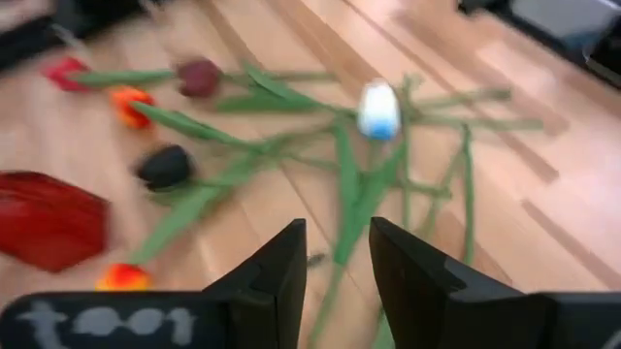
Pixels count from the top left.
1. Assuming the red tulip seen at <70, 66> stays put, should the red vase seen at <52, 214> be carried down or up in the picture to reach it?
Up
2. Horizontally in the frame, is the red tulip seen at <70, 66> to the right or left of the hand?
Left
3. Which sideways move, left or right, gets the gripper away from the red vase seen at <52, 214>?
Right
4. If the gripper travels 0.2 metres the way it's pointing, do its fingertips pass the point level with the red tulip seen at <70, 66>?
No
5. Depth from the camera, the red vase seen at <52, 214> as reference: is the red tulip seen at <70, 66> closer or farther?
Farther
